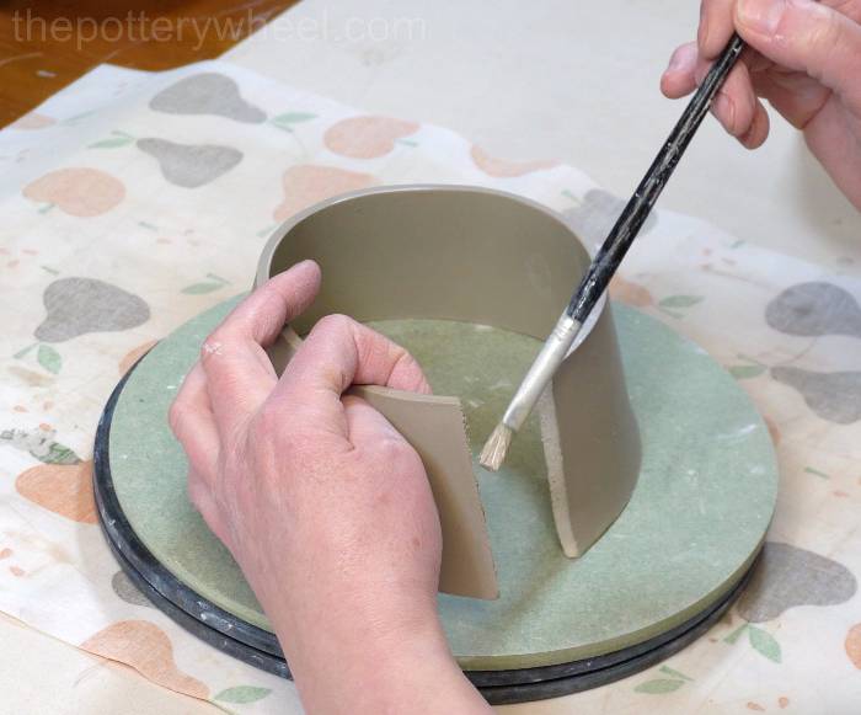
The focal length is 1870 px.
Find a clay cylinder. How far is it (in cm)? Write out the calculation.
Location: (481, 289)
Opposite edges: (352, 193), (636, 459)
Span in pixels = √((636 − 352)² + (459 − 193)²) = 389 px
Actual span ≈ 16.4 cm
Distance from the camera = focal length × actual span ÷ span in pixels = 1870 × 16.4 ÷ 389 = 78.8 cm
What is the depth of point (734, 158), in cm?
98.6
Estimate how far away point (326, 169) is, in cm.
94.8
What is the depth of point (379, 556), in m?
0.584
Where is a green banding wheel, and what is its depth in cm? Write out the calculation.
Location: (539, 582)
Opposite edges: (101, 499), (765, 518)
Span in pixels = √((765 − 101)² + (518 − 499)²) = 664 px
Actual span ≈ 25.2 cm
Distance from the camera = focal length × actual span ÷ span in pixels = 1870 × 25.2 ÷ 664 = 71.0 cm
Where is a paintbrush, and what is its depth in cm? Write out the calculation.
Location: (608, 260)
Opposite edges: (486, 467), (741, 38)
Span in pixels = √((741 − 486)² + (467 − 38)²) = 499 px
Actual span ≈ 17.7 cm
Distance from the camera = focal length × actual span ÷ span in pixels = 1870 × 17.7 ÷ 499 = 66.3 cm
